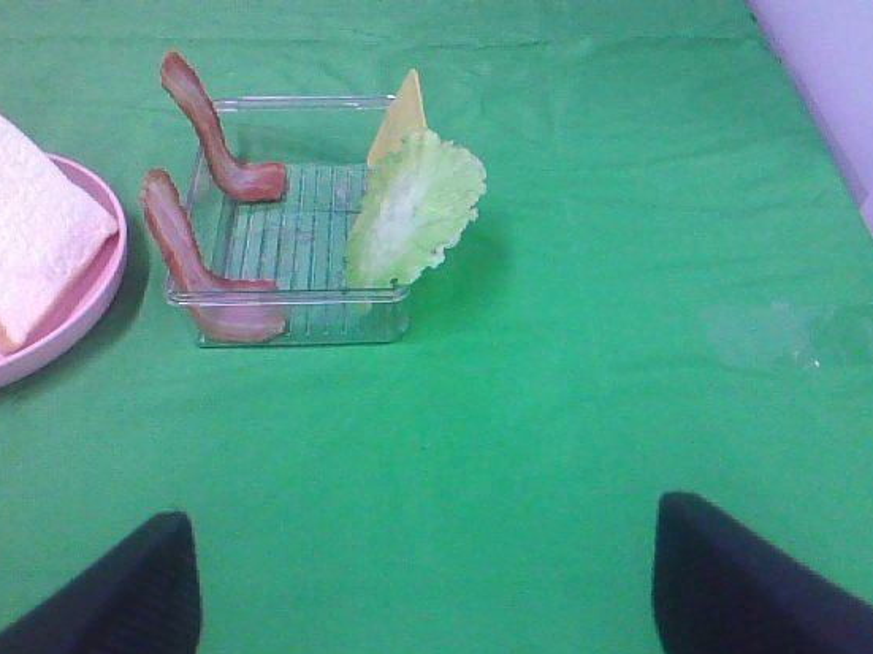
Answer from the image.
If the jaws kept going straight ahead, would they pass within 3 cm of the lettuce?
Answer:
Yes
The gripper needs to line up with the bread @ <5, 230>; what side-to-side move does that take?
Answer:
23.0 cm left
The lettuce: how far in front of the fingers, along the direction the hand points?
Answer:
35.4 cm
